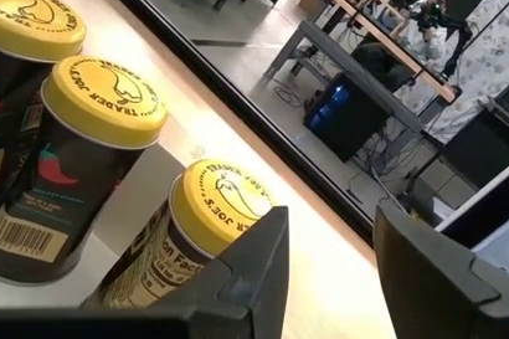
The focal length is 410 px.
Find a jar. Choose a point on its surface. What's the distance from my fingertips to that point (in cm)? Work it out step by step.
Where the fingertips would meet: at (338, 224), depth ≈ 10.9 cm
Jar: at (106, 113), depth ≈ 15.8 cm
Ahead = object depth - fingertip depth = 15.8 - 10.9 = 4.9 cm
Right of the fingertips ≈ -8.6 cm
Down from the fingertips ≈ -3.5 cm
Total distance = √(ahead² + right² + down²) = √(4.9² + (-8.6)² + (-3.5)²) = 10.5 cm
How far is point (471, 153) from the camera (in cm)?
335.0
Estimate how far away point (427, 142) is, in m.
3.60
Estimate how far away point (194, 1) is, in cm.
334.7
